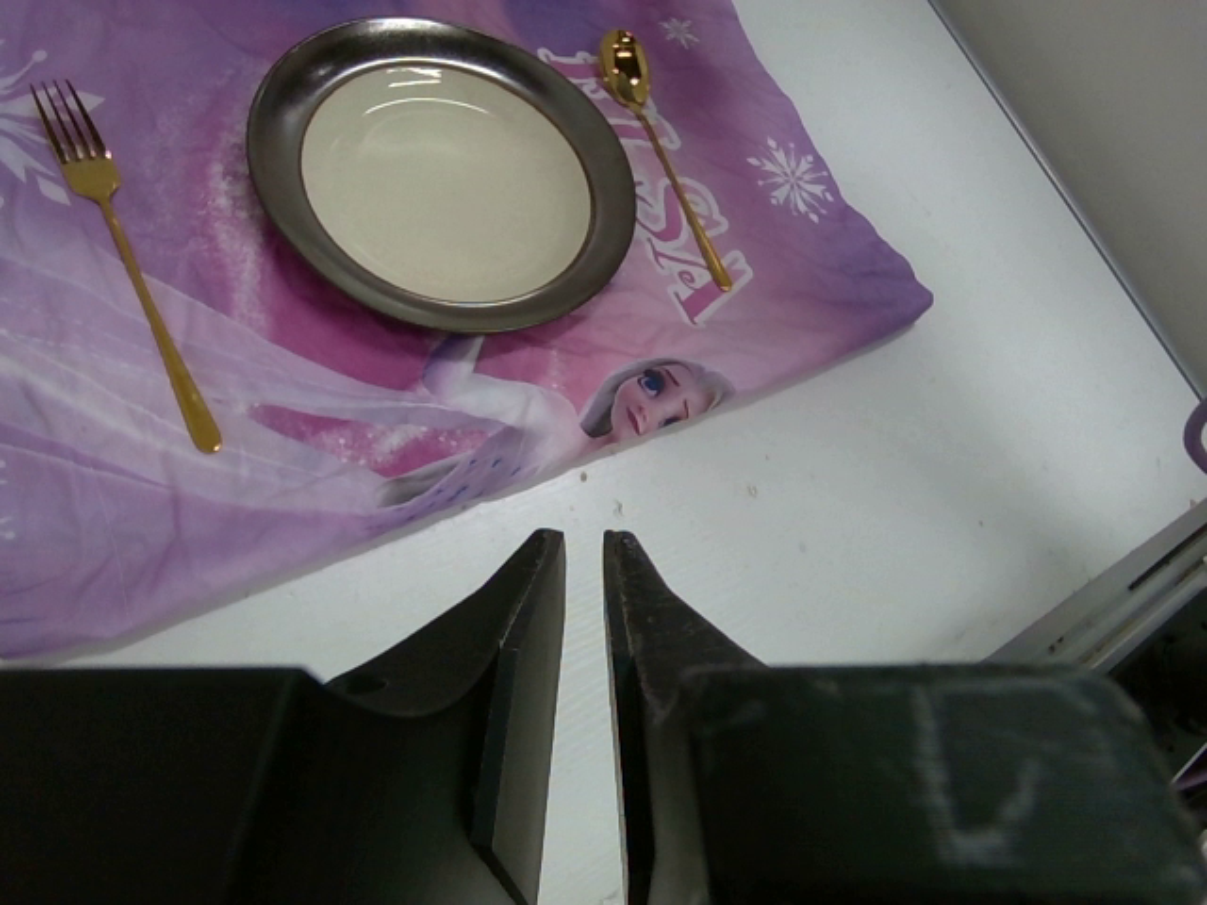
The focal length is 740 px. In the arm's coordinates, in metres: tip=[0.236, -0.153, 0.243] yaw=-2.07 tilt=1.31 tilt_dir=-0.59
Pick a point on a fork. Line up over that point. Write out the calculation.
Fork: pixel (85, 161)
Where the gripper would land: (444, 681)
Gap right in the image ~ -0.204 m
Gap up in the image ~ 0.249 m
Image right, in the arm's axes = (cos(yaw), sin(yaw)) = (cos(-2.07), sin(-2.07)) = (-0.479, -0.878)
Image up, in the arm's axes = (-sin(yaw), cos(yaw)) = (0.878, -0.479)
Move = gap right * image right + gap up * image up = -0.204 * (-0.479, -0.878) + 0.249 * (0.878, -0.479) = (0.316, 0.060) m
New position = tip + move = (0.236, -0.153) + (0.316, 0.060) = (0.552, -0.093) m
Distance to move = sqrt(0.316**2 + 0.060**2) = 0.322 m
Lined up before the move (within 0.02 m)? 0.322 >= 0.02, so no
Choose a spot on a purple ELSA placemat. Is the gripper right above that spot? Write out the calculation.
Purple ELSA placemat: pixel (366, 425)
Where the gripper would land: (444, 681)
Gap right in the image ~ -0.050 m
Gap up in the image ~ 0.122 m
Image right, in the arm's axes = (cos(yaw), sin(yaw)) = (cos(-2.07), sin(-2.07)) = (-0.479, -0.878)
Image up, in the arm's axes = (-sin(yaw), cos(yaw)) = (0.878, -0.479)
Move = gap right * image right + gap up * image up = -0.050 * (-0.479, -0.878) + 0.122 * (0.878, -0.479) = (0.131, -0.015) m
New position = tip + move = (0.236, -0.153) + (0.131, -0.015) = (0.367, -0.168) m
Distance to move = sqrt(0.131**2 + (-0.015)**2) = 0.132 m
Lined up (within 0.02 m)? 0.132 >= 0.02, so no
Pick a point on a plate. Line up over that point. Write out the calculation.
Plate: pixel (429, 161)
Where the gripper would land: (444, 681)
Gap right in the image ~ -0.036 m
Gap up in the image ~ 0.302 m
Image right, in the arm's axes = (cos(yaw), sin(yaw)) = (cos(-2.07), sin(-2.07)) = (-0.479, -0.878)
Image up, in the arm's axes = (-sin(yaw), cos(yaw)) = (0.878, -0.479)
Move = gap right * image right + gap up * image up = -0.036 * (-0.479, -0.878) + 0.302 * (0.878, -0.479) = (0.282, -0.113) m
New position = tip + move = (0.236, -0.153) + (0.282, -0.113) = (0.518, -0.266) m
Distance to move = sqrt(0.282**2 + (-0.113)**2) = 0.304 m
Lined up before the move (within 0.02 m)? 0.304 >= 0.02, so no
